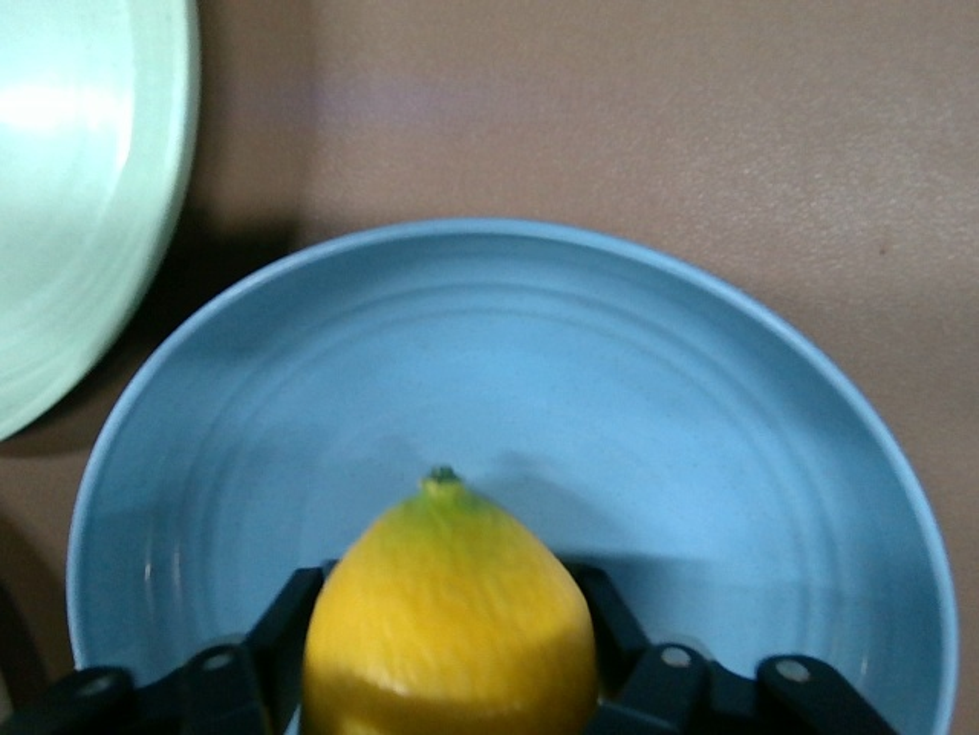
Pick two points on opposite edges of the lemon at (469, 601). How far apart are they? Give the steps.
Real size ≈ 5.3 cm
Edges: (317, 601), (585, 601)
Size in the image = 585 − 317 = 268 px
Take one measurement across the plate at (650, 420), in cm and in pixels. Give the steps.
Real size ≈ 17.4 cm
Edges: (101, 435), (921, 491)
Size in the image = √((921 − 101)² + (491 − 435)²) = 822 px
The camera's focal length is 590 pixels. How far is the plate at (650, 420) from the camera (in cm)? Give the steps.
Depth = focal length × real size / size in the image = 590 × 17.4 / 822 = 12.5 cm
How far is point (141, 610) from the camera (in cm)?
15.1
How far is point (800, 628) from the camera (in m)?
0.14
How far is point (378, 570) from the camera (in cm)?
10.9
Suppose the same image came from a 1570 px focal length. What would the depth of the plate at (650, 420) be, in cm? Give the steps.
Depth = focal length × real size / size in the image = 1570 × 17.4 / 822 = 33.2 cm
